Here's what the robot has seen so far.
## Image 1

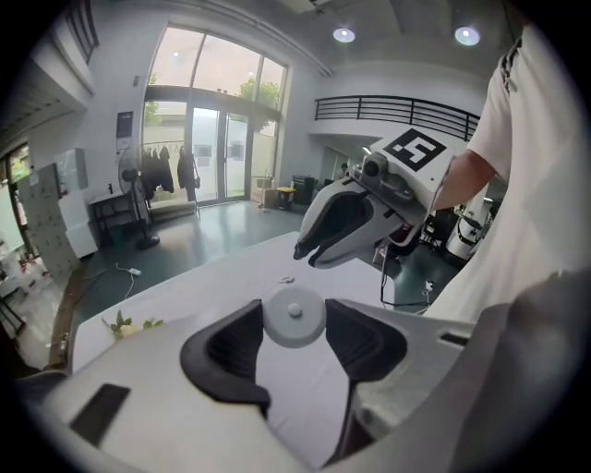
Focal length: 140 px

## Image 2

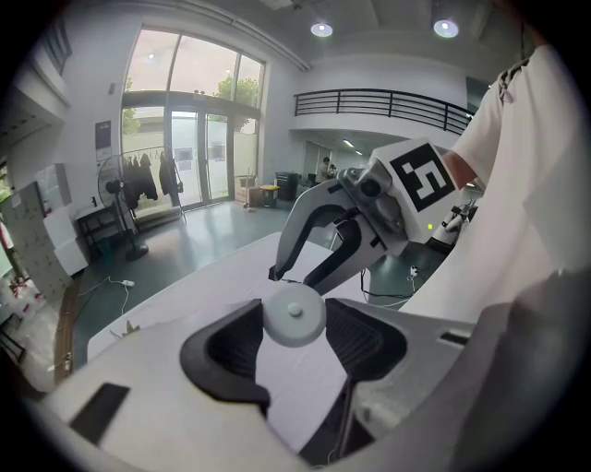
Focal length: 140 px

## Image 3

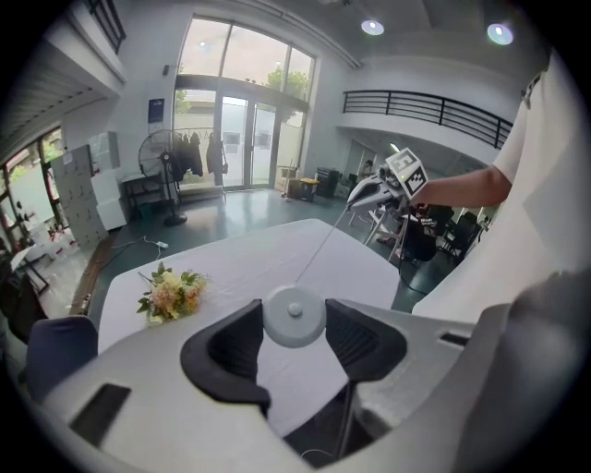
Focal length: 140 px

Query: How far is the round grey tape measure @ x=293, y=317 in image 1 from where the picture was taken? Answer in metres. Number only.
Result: 0.09
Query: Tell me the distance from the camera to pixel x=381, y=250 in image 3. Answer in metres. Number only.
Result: 2.18
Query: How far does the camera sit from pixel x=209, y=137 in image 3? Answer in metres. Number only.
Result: 2.27
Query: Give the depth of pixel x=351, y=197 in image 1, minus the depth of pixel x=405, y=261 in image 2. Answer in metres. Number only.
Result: -1.83
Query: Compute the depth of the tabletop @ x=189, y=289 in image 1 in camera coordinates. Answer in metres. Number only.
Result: 0.39
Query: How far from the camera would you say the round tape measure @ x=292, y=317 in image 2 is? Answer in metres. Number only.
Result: 0.09
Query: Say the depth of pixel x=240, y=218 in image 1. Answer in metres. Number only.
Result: 2.86
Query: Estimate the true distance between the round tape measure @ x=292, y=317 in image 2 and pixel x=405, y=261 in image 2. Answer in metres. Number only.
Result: 2.73
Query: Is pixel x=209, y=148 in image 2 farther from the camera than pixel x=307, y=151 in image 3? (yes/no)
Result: No.
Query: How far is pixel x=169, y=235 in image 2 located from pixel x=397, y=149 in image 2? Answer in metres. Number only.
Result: 3.03
